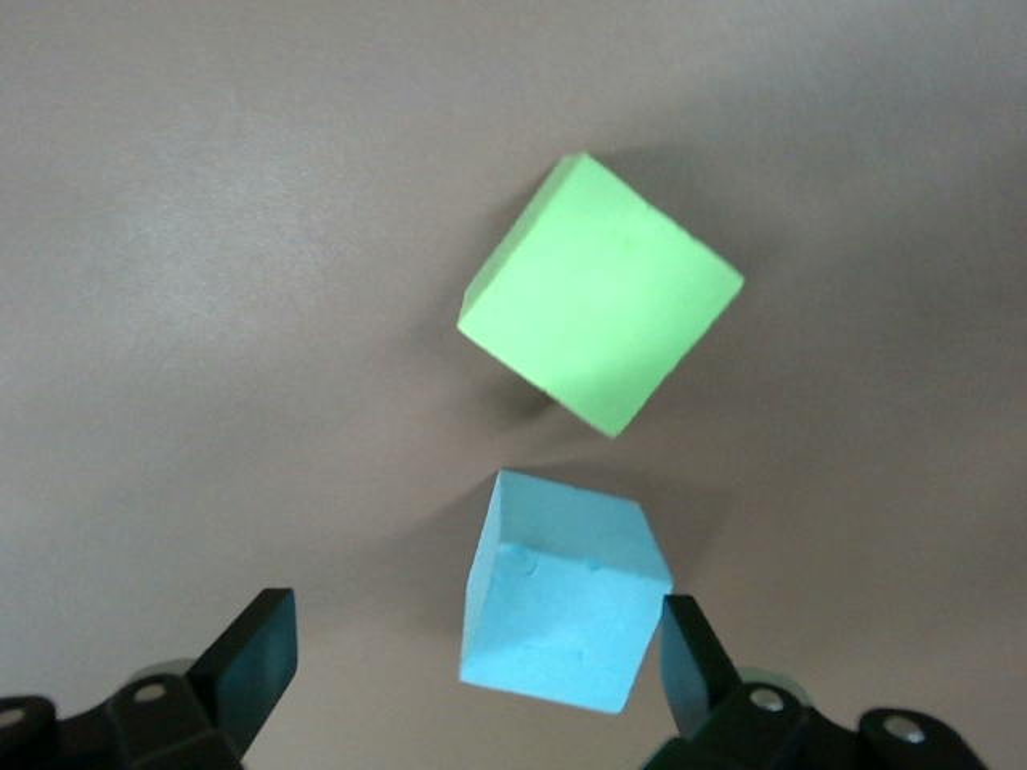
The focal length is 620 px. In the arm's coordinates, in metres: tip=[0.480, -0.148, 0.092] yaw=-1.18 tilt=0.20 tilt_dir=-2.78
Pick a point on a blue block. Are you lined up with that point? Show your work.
Blue block: pixel (568, 584)
Going straight down, the gripper lands at: (490, 516)
Gap right in the image ≈ 0.026 m
Gap up in the image ≈ -0.015 m
Image right, in the arm's axes = (cos(yaw), sin(yaw)) = (cos(-1.18), sin(-1.18)) = (0.381, -0.925)
Image up, in the arm's axes = (-sin(yaw), cos(yaw)) = (0.925, 0.381)
Move = gap right × image right + gap up × image up = 0.026 × (0.381, -0.925) + (-0.015) × (0.925, 0.381) = (-0.004, -0.030) m
Goal = tip + move = (0.480, -0.148) + (-0.004, -0.030) = (0.476, -0.178) m
Length of the move = √((-0.004)² + (-0.030)²) = 0.030 m
Lined up (within 0.02 m)? 0.030 ≥ 0.02, so no
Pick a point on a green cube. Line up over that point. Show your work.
Green cube: pixel (597, 292)
Going straight down, the gripper lands at: (490, 516)
Gap right in the image ≈ 0.034 m
Gap up in the image ≈ 0.082 m
Image right, in the arm's axes = (cos(yaw), sin(yaw)) = (cos(-1.18), sin(-1.18)) = (0.381, -0.925)
Image up, in the arm's axes = (-sin(yaw), cos(yaw)) = (0.925, 0.381)
Move = gap right × image right + gap up × image up = 0.034 × (0.381, -0.925) + 0.082 × (0.925, 0.381) = (0.089, 0.000) m
Goal = tip + move = (0.480, -0.148) + (0.089, 0.000) = (0.569, -0.148) m
Length of the move = √(0.089² + 0.000²) = 0.089 m
Already lined up (within 0.02 m)? 0.089 ≥ 0.02, so no
